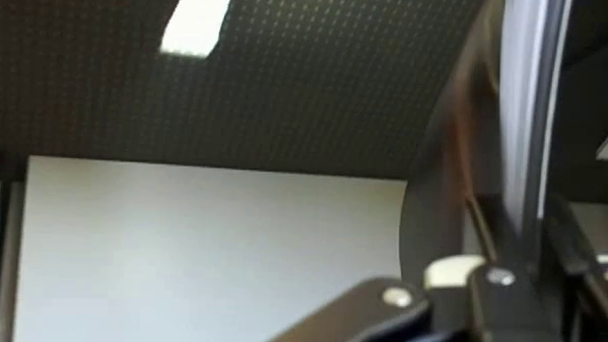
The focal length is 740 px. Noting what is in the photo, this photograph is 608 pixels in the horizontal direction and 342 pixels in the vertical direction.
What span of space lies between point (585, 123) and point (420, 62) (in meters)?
0.548

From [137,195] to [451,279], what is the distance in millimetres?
1663

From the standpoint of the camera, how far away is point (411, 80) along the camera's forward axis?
1656mm

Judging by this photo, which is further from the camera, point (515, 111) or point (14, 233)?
point (14, 233)

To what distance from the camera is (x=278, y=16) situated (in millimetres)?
1482

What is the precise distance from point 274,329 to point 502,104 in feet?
4.801

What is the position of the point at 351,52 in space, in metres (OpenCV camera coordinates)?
(0.103, -0.250, 1.569)

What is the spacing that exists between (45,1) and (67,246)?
1.712 ft

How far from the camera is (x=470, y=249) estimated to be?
0.150 m

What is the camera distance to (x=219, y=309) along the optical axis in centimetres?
158.6

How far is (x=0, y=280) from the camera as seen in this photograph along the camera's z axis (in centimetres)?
160.0

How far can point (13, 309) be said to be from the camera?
1.538 m

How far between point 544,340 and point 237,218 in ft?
5.444

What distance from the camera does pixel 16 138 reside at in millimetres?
1677

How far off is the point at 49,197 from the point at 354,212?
0.690m

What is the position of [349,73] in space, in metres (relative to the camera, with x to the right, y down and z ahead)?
(0.102, -0.212, 1.619)

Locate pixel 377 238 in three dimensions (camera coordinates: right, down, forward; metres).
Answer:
(0.177, 0.163, 1.772)

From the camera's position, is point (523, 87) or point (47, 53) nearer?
point (523, 87)

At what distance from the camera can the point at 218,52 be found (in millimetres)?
1535

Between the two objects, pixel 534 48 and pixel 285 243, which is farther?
pixel 285 243

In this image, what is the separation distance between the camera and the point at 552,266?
14.2 cm
